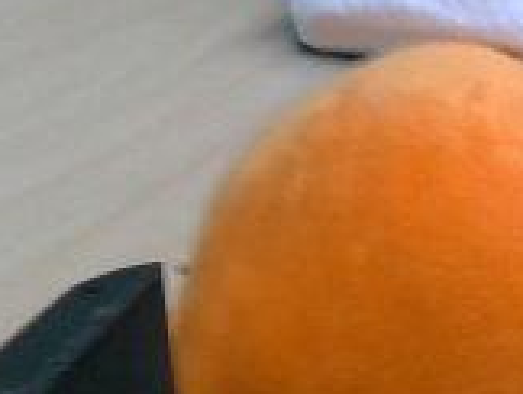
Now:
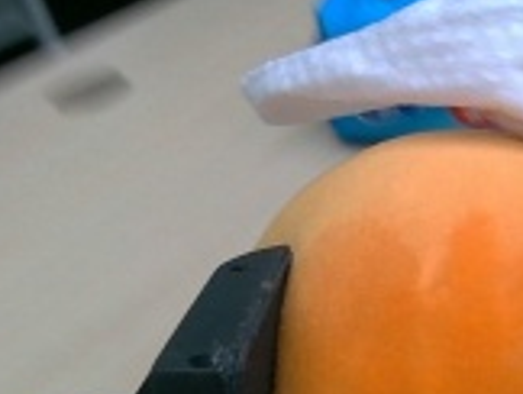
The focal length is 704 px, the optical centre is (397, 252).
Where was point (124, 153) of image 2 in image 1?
[55, 29]
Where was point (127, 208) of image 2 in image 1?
[58, 83]
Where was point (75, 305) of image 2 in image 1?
out of view
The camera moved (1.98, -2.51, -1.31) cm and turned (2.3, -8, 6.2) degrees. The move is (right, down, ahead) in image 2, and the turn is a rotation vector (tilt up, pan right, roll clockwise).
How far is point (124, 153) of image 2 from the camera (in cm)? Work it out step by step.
Match in image 1: (55, 29)
Lens distortion: small
With the camera's turn undone = (55, 29) rotated by (-2.3, 8, -6.2) degrees = (153, 102)
Disparity in y = 102 - 153 = -51 px
Pixels from centre = 102 - 252 = -150 px
Depth = (focal length · move down - pixels from centre · move ahead) / disparity = (704 · (-2.51) - (-150) · (-1.31)) / (-51) = (-1767.04 - 196.5) / (-51) = -1963.54 / (-51) = 38.5 cm
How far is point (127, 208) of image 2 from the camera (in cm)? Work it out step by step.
Match in image 1: (58, 83)
Lens distortion: small
With the camera's turn undone = (58, 83) rotated by (-2.3, 8, -6.2) degrees = (161, 151)
Disparity in y = 151 - 208 = -57 px
Pixels from centre = 151 - 252 = -101 px
Depth = (focal length · move down - pixels from centre · move ahead) / disparity = (704 · (-2.51) - (-101) · (-1.31)) / (-57) = (-1767.04 - 132.31) / (-57) = -1899.35 / (-57) = 33.3 cm
